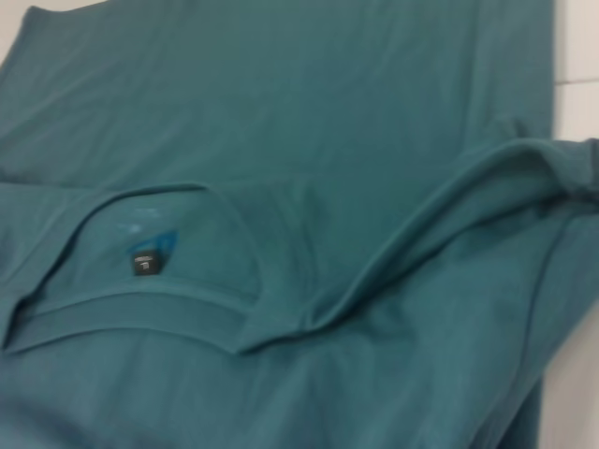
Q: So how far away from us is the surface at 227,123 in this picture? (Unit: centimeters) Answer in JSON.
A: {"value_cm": 38.0}
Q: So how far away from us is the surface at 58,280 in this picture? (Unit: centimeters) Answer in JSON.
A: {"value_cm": 34.8}
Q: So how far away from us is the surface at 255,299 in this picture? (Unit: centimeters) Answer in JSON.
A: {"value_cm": 28.9}
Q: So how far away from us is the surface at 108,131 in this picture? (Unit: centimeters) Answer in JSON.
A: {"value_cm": 42.1}
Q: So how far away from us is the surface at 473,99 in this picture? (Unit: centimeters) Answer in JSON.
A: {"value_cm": 31.8}
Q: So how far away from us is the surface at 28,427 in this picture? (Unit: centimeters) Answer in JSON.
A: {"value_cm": 28.8}
